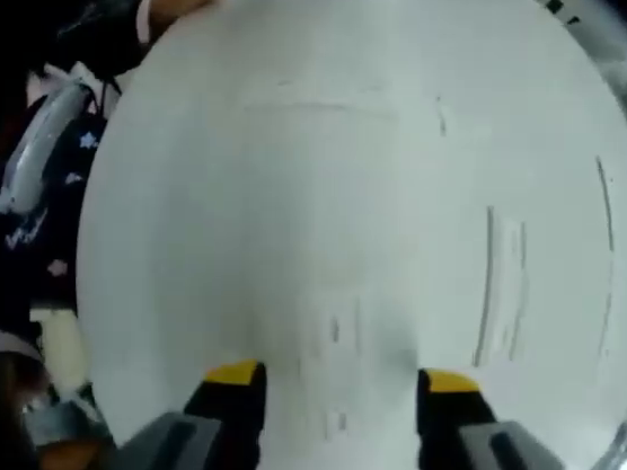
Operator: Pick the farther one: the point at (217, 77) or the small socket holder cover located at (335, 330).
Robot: point at (217, 77)
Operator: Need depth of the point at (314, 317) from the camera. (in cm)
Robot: 11.6
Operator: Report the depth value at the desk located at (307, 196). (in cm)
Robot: 12.6
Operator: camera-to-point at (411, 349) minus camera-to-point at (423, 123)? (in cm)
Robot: -2.3
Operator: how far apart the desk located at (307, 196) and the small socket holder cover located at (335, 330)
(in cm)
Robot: 7.2
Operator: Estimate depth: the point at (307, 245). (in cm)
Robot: 12.2
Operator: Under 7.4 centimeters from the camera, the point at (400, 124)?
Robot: no
